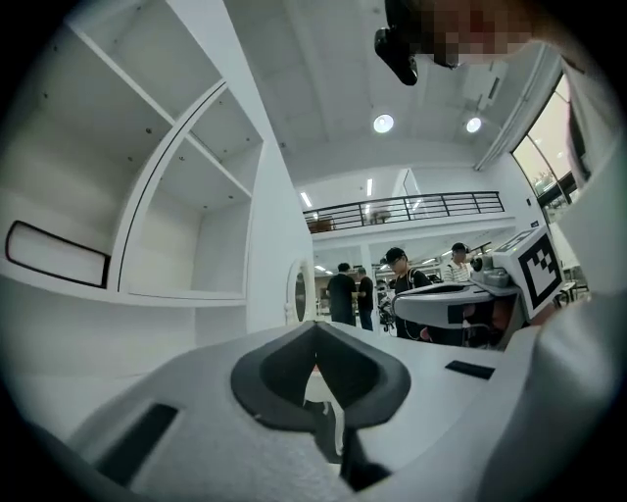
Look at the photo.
(1) Estimate the real-world distance between point (295, 216) and point (346, 147).
Solution: Straight line: 424 cm.
(2) How far away from the viewer does point (346, 147) sit?
Solution: 430 cm or so.
(3) Point (350, 208) from point (402, 194), distance?
Solution: The distance is about 234 cm.
(4) For point (436, 175) and point (256, 255), whose distance to the camera is larger?
Solution: Point (436, 175), by depth.
